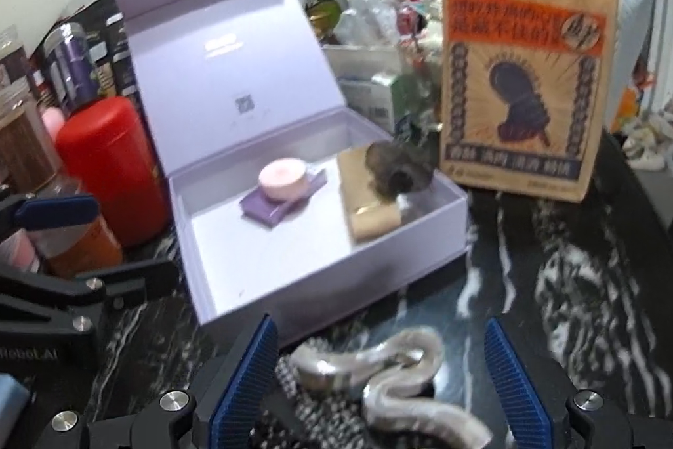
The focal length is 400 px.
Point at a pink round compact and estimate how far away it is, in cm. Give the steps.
Position in the image: (282, 180)
Edges: (259, 183), (307, 177)
Size in the image = √((307 - 259)² + (183 - 177)²) = 48 px
True size ≈ 5.0 cm
Depth = focal length · true size / size in the image = 400 · 5.0 / 48 = 41.7 cm
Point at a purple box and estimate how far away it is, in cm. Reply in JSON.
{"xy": [238, 88], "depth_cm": 42.7}
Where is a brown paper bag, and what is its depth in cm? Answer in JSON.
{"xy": [529, 28], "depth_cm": 29.7}
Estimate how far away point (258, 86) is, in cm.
43.4
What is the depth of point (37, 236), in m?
0.272
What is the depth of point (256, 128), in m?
0.430
